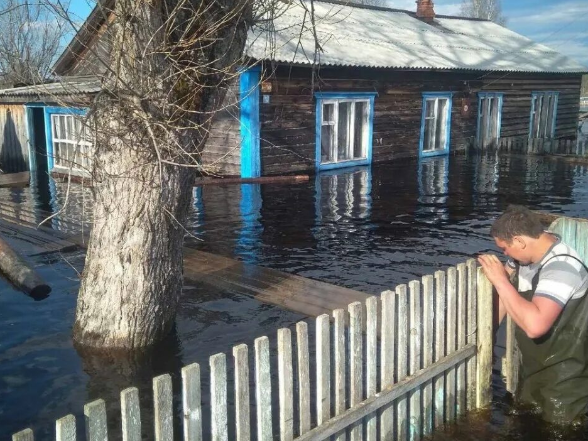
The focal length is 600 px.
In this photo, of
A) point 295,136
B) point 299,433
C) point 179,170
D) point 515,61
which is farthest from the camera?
point 515,61

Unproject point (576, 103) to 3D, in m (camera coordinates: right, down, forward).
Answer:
(13.26, -5.48, 28.40)

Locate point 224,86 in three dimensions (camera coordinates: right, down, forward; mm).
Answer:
(-582, -1123, 4955)

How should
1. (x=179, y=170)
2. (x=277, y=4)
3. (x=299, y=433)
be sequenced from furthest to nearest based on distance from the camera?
1. (x=277, y=4)
2. (x=179, y=170)
3. (x=299, y=433)

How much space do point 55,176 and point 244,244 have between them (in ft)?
34.6

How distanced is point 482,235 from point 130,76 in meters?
7.08

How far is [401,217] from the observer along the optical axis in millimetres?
11233

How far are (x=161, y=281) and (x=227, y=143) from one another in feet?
34.1

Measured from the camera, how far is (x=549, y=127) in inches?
1050

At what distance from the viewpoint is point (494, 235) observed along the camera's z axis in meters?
4.03

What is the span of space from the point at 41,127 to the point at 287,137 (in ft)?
29.9

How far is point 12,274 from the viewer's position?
23.4 ft

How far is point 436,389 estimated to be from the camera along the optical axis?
13.8ft

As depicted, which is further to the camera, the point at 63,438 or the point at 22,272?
the point at 22,272

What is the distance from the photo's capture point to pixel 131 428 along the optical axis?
254 cm

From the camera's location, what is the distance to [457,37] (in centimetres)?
2574

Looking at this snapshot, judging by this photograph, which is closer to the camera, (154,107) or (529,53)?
(154,107)

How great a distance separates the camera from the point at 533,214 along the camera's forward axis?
388 cm

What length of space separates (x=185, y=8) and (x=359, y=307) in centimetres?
255

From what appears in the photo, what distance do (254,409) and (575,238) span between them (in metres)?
3.41

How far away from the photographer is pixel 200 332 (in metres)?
5.69

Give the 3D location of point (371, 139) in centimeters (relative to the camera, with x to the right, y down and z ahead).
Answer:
(238, -250, 1836)

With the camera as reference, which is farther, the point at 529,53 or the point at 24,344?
the point at 529,53
